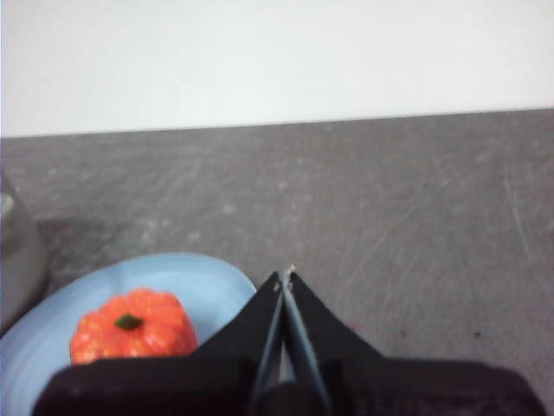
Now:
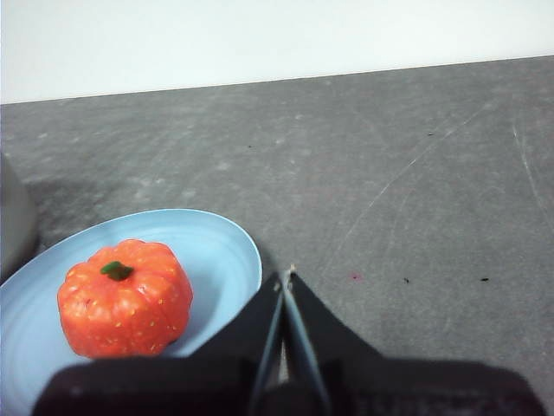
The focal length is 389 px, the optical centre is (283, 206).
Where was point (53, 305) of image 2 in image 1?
[60, 348]
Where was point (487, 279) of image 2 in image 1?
[480, 335]
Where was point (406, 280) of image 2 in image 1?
[403, 333]
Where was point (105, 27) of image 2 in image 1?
[118, 69]
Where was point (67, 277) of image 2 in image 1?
[80, 325]
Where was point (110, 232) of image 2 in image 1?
[118, 276]
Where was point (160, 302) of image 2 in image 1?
[167, 352]
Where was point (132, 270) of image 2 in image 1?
[141, 321]
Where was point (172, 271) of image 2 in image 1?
[179, 322]
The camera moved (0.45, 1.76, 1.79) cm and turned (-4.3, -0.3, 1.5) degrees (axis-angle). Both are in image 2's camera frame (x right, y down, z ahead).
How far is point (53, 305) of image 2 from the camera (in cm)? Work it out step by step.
In image 1: (60, 348)
Lens distortion: small
Without the rotation = (60, 348) rotated by (4.3, 0.3, -1.5) degrees = (71, 321)
Disparity in x = 71 - 53 = 18 px
Pixels from centre = 71 - 283 = -212 px
Depth = (focal length * move right - pixels from centre * move ahead) / disparity = (389 * 0.45 - (-212) * 1.79) / 18 = (175.05 - (-379.48)) / 18 = 554.53 / 18 = 30.8 cm
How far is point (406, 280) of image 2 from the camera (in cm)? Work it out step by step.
In image 1: (403, 333)
Lens distortion: small
Without the rotation = (403, 333) rotated by (4.3, 0.3, -1.5) degrees = (406, 298)
Disparity in y = 298 - 280 = 18 px
Pixels from centre = 298 - 206 = 92 px
Depth = (focal length * move down - pixels from centre * move ahead) / disparity = (389 * 1.76 - 92 * 1.79) / 18 = (684.64 - 164.68) / 18 = 519.96 / 18 = 28.9 cm
